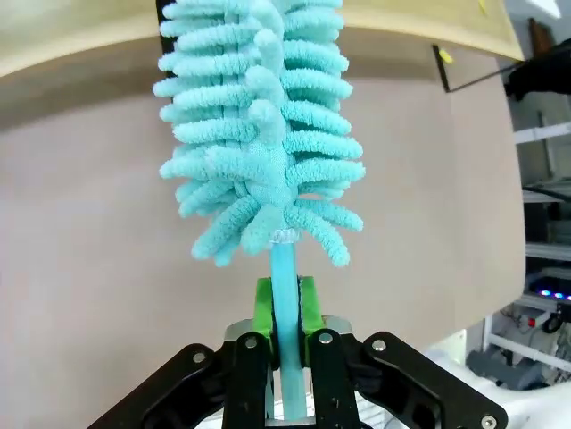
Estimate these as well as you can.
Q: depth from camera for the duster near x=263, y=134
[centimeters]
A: 9.1 centimeters
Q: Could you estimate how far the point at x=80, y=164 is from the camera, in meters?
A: 0.317 meters
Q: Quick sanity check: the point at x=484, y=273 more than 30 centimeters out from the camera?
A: yes
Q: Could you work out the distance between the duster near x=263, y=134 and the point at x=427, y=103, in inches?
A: 17.4 inches
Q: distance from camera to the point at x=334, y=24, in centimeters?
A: 10.0 centimeters
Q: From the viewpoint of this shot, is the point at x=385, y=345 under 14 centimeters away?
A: yes
